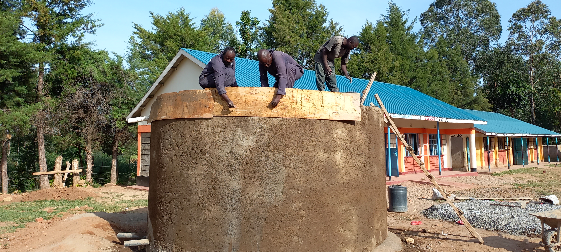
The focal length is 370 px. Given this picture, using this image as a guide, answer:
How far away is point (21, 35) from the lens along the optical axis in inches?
594

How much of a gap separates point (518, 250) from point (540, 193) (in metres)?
7.23

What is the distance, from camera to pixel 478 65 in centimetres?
4281

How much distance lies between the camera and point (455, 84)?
119 feet

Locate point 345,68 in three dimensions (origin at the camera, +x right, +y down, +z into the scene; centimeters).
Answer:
(107, -94, 607)

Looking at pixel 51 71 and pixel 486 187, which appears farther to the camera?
pixel 51 71

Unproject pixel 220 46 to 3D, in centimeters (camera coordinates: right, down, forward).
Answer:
(-531, -704, 3294)

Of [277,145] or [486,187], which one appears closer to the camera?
[277,145]

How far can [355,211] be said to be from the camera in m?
4.66

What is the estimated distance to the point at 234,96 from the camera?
4340 mm

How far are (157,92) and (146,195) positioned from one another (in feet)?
14.2

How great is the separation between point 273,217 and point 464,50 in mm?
45641

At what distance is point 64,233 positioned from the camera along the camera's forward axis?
18.7ft

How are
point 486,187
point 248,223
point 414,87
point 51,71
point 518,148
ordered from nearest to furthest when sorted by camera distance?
point 248,223 → point 486,187 → point 51,71 → point 518,148 → point 414,87

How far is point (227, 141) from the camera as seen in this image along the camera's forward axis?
429cm

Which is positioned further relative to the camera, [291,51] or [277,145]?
[291,51]

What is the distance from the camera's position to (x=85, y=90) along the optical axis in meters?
16.0

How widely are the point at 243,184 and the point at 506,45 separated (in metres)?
45.4

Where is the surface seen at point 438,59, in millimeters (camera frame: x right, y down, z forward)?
(16352, -6867, 38281)

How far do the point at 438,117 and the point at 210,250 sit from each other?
13.4 meters

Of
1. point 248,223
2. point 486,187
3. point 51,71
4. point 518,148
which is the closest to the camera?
point 248,223

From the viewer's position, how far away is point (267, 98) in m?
4.34

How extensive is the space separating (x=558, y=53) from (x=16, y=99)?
46.7m
